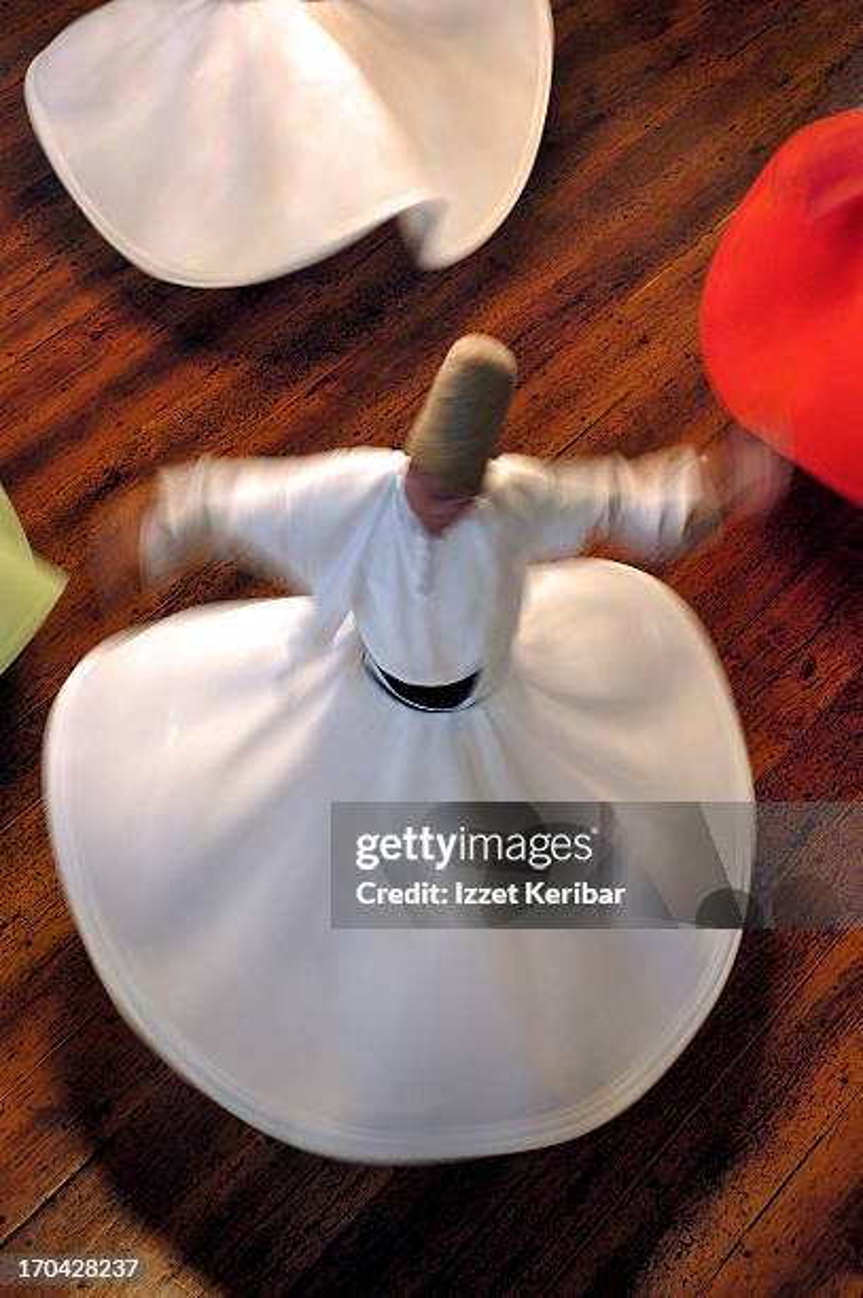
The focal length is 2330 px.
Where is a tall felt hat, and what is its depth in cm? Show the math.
Location: (465, 412)
Edges: (442, 480), (490, 338)
Size in the image = sqrt((490 - 442)**2 + (480 - 338)**2) = 150 px
Actual size ~ 29.4 cm
Depth = focal length * actual size / size in the image = 2330 * 29.4 / 150 = 456.7 cm
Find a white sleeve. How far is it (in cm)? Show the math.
Location: (624, 503)
Edges: (535, 512), (715, 497)
Size in the image = sqrt((715 - 535)**2 + (512 - 497)**2) = 181 px
Actual size ~ 38.2 cm
Depth = focal length * actual size / size in the image = 2330 * 38.2 / 181 = 491.7 cm
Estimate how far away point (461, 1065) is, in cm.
525.3
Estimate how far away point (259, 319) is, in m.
6.91
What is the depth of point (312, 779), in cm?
528.7
